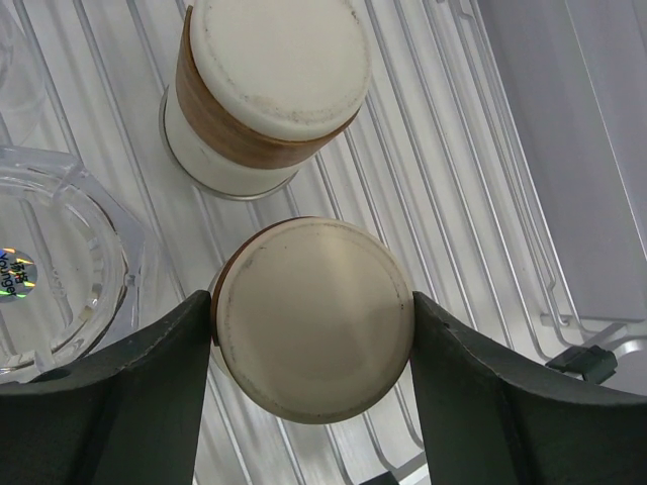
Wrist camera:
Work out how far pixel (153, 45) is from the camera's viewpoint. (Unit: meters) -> 0.24 meters.
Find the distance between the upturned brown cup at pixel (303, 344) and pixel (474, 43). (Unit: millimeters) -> 331 millimeters.
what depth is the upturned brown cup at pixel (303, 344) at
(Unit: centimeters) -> 12 centimeters.
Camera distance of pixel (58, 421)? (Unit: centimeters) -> 6 centimeters.
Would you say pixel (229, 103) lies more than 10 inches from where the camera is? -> No.
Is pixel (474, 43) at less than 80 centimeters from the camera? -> Yes.
